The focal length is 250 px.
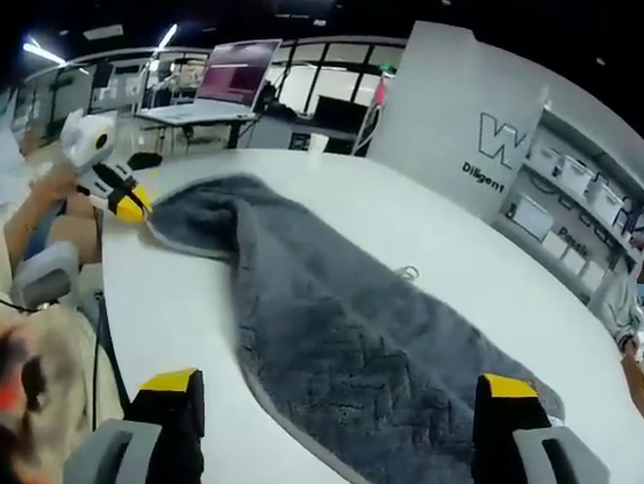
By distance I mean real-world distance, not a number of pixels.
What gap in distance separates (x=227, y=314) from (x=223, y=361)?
0.052 metres

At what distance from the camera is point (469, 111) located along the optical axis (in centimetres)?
208.0

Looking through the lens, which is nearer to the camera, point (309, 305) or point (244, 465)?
point (244, 465)

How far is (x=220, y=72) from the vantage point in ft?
2.076

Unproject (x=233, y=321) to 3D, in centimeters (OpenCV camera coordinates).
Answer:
(-8.3, 7.3, 21.0)

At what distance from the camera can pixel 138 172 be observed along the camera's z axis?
444mm

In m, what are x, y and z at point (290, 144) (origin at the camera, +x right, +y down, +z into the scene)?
(-0.319, -0.965, 2.299)

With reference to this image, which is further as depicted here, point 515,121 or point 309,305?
point 515,121

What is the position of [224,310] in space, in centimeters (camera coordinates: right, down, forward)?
(-9.4, 6.4, 21.9)

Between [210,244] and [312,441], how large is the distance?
0.244 m

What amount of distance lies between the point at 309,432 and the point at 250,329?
3.96 inches

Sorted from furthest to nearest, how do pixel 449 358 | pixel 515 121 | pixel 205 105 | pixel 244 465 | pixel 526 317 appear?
pixel 515 121
pixel 205 105
pixel 526 317
pixel 449 358
pixel 244 465

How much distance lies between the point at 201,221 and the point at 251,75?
53.2 cm

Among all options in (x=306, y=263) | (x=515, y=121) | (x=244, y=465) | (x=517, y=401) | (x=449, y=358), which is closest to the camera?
(x=517, y=401)

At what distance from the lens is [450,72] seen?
2023 millimetres

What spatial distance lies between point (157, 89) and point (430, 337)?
16.873 ft

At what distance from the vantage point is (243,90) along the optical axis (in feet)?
1.962

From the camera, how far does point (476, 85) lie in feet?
6.275

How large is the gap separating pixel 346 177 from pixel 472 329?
23.39 inches

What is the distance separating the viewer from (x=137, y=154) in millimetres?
467

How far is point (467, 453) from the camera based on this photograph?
0.121m

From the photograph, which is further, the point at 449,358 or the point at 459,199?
the point at 459,199

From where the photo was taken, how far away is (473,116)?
6.795 feet
